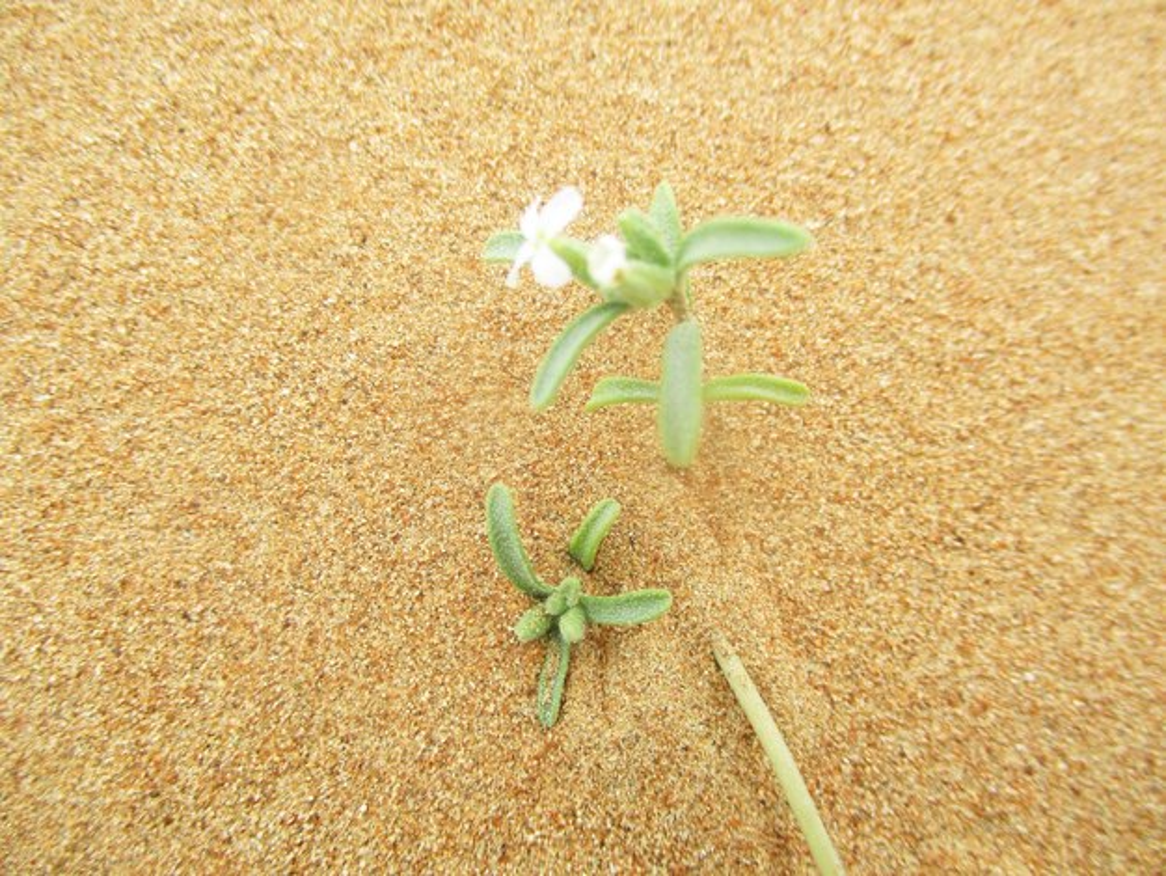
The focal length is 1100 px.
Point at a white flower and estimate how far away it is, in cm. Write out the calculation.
Position in the image: (544, 235)
Edges: (515, 286), (567, 187)
Size in pixels = sqrt((567 - 515)**2 + (286 - 187)**2) = 112 px
Physical size ~ 1.4 cm
Distance from the camera = focal length * physical size / size in pixels = 1100 * 1.4 / 112 = 13.8 cm
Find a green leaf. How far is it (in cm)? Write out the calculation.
Position in the image: (680, 396)
Edges: (678, 466), (684, 321)
Size in pixels = sqrt((684 - 678)**2 + (466 - 321)**2) = 145 px
Physical size ~ 1.8 cm
Distance from the camera = focal length * physical size / size in pixels = 1100 * 1.8 / 145 = 13.7 cm
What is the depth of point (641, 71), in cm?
16.9
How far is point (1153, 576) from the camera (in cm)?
14.8
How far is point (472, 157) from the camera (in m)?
0.17
